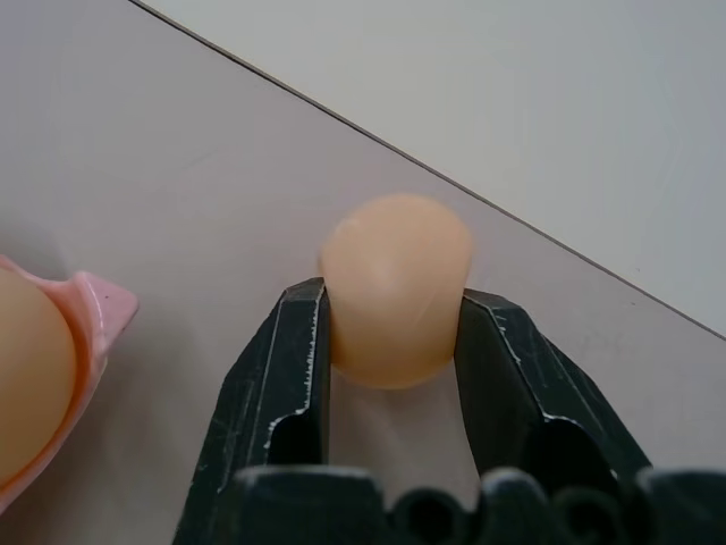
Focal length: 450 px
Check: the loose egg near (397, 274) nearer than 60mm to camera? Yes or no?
No.
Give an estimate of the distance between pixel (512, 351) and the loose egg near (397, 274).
26mm.
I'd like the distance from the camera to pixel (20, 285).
85mm.
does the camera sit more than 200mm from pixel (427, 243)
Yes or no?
No.
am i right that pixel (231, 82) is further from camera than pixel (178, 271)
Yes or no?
Yes.
